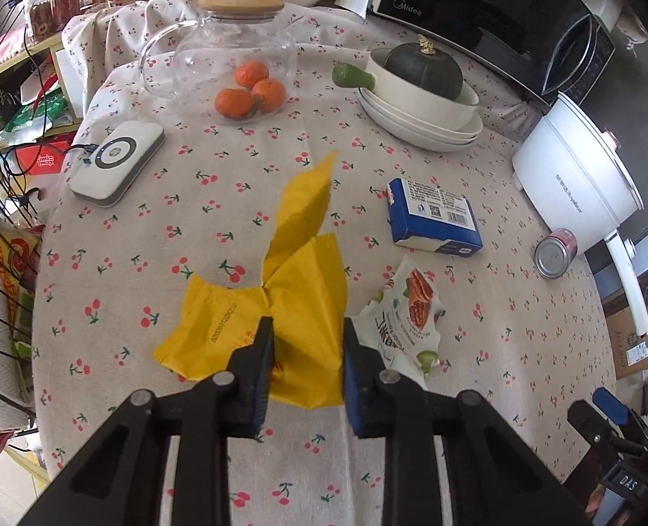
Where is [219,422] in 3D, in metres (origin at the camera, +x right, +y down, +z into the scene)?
(-0.027, 0.043, 0.060)

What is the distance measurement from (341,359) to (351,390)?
1.7cm

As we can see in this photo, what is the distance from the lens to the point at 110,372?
123mm

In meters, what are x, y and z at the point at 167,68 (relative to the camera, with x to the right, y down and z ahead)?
(-0.204, -0.261, 0.253)

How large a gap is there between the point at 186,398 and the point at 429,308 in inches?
6.96

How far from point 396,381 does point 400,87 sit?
0.28 metres

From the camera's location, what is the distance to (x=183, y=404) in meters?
0.07

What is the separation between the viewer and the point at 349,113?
11.47 inches

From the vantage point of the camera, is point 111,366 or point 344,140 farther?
point 344,140

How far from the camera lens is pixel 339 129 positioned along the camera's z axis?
27.5 centimetres

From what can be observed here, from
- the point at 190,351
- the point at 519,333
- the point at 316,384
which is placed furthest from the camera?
the point at 519,333

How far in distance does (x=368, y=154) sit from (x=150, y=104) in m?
0.25

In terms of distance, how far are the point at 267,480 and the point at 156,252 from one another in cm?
16.6

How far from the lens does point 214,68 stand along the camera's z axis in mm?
200

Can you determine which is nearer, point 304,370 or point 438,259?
point 304,370

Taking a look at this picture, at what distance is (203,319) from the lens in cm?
14.0

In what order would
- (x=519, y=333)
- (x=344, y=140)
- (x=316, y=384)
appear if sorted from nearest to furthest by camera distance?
(x=316, y=384) → (x=519, y=333) → (x=344, y=140)

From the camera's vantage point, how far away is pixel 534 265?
0.876 ft

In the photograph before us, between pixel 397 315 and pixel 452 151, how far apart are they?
0.754 feet

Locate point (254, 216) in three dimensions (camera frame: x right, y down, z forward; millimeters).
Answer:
(-52, -35, 200)

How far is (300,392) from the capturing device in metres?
0.11

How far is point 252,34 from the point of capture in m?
0.18

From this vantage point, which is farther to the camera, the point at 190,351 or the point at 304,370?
the point at 190,351
